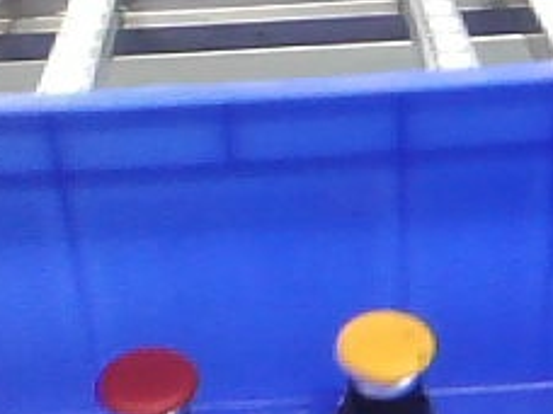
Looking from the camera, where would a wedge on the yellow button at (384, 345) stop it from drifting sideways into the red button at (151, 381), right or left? left
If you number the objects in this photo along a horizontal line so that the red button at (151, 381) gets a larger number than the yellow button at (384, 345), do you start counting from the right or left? right
